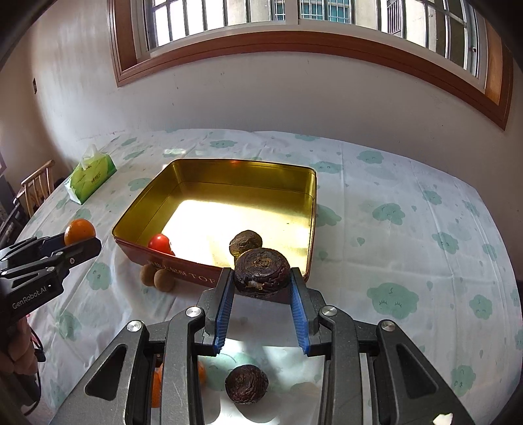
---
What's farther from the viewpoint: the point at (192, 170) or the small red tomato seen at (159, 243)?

the point at (192, 170)

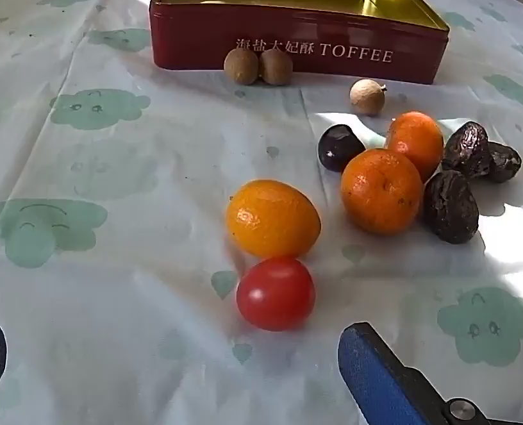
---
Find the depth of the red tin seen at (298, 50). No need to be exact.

10 inches

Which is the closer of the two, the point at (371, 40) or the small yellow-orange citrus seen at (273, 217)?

the small yellow-orange citrus seen at (273, 217)

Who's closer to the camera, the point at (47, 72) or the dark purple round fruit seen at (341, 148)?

the dark purple round fruit seen at (341, 148)

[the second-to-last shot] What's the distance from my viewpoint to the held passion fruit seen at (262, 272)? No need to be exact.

4 inches

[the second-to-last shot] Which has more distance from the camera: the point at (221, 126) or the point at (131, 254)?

the point at (221, 126)

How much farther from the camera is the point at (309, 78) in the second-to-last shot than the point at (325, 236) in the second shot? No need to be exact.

10 inches

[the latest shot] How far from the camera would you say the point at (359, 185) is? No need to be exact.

7 inches

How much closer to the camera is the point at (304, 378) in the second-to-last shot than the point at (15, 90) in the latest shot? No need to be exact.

4 inches

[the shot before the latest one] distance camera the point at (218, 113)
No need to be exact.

24 inches

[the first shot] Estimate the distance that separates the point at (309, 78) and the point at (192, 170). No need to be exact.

16 inches

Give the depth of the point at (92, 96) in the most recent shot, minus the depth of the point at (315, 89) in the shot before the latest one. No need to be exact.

-9 inches

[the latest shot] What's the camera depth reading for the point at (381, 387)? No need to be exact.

3 inches

